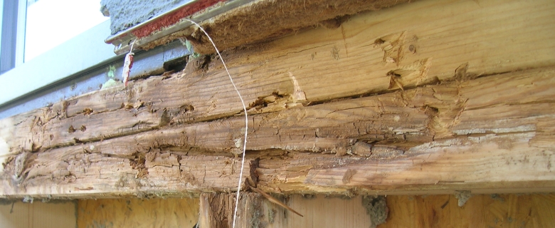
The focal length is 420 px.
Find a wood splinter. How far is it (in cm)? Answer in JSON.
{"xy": [273, 199], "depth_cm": 33.3}
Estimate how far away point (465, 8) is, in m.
0.26
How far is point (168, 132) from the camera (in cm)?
37.5
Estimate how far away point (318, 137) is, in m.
0.30
